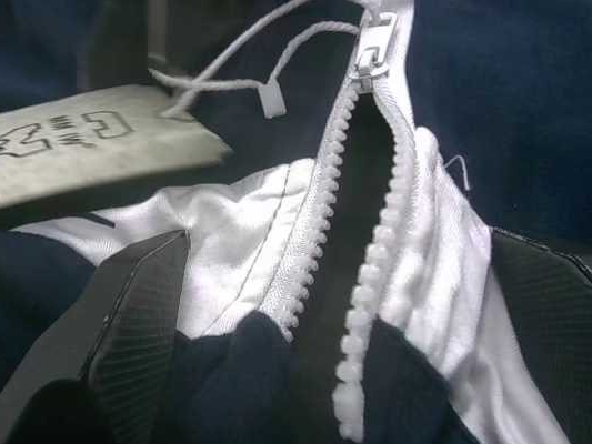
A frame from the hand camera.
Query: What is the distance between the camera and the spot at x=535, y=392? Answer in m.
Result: Approximately 0.083 metres.
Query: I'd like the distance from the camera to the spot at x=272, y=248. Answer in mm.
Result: Looks like 97 millimetres.
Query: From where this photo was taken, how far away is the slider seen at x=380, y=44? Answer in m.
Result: It's about 0.116 metres away.
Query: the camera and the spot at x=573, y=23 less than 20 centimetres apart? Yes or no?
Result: yes
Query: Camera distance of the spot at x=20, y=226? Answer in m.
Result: The camera is 0.097 metres from the spot at x=20, y=226.
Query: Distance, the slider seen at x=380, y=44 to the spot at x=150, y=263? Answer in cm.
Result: About 8.2 centimetres apart.
